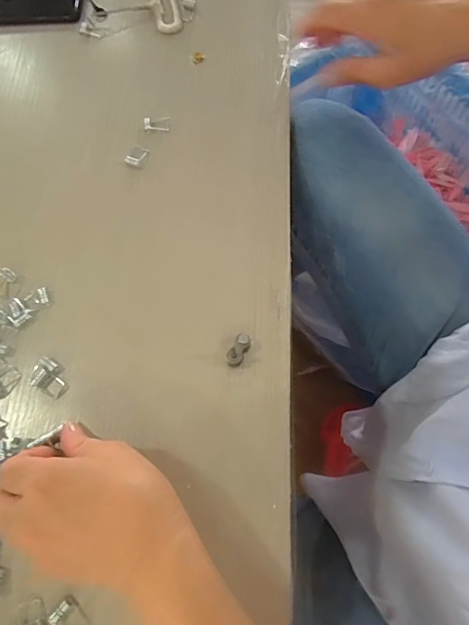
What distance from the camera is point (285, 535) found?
0.935ft

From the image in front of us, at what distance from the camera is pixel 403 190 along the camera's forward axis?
387 millimetres

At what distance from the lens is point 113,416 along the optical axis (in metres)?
0.312

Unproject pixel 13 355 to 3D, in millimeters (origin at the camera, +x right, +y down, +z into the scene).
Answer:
(-167, 33, 329)

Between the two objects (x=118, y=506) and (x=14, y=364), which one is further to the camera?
(x=14, y=364)

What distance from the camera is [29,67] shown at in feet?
1.376

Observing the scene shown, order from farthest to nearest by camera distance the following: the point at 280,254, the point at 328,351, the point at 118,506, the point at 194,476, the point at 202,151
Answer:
the point at 328,351 > the point at 202,151 > the point at 280,254 > the point at 194,476 > the point at 118,506

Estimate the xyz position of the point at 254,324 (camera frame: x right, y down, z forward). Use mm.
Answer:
(15, 9, 331)

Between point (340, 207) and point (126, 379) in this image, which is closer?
point (126, 379)

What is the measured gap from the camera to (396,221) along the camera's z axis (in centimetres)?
38.9

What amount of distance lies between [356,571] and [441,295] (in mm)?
259

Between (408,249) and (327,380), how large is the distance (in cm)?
65.8

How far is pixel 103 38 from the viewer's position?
1.418 feet

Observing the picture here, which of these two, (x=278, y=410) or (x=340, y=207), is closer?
(x=278, y=410)

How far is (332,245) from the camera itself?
1.371ft

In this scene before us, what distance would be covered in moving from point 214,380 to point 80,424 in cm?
9.9

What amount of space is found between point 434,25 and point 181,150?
0.211m

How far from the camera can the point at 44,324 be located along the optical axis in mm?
336

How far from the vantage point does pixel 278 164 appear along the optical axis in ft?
1.249

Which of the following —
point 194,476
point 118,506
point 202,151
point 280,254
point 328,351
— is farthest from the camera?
point 328,351

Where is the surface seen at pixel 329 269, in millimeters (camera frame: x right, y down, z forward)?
(96, -43, 440)

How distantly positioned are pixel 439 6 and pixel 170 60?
247 mm

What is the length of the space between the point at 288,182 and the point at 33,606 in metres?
0.357
